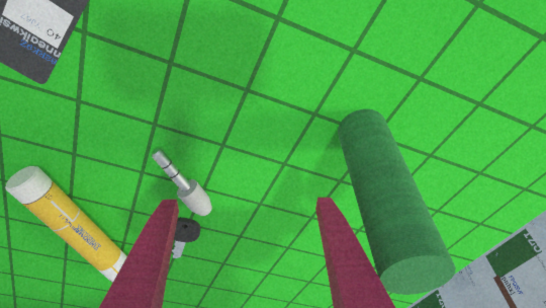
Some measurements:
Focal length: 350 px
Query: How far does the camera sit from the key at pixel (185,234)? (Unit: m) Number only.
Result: 0.226
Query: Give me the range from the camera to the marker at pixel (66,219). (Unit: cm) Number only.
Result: 19.6
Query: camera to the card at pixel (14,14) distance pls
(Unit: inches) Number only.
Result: 5.3
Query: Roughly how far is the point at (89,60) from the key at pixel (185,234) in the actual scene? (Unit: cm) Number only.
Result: 12.4
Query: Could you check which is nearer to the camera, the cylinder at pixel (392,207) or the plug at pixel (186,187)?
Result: cylinder
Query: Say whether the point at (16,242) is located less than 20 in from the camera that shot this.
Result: Yes
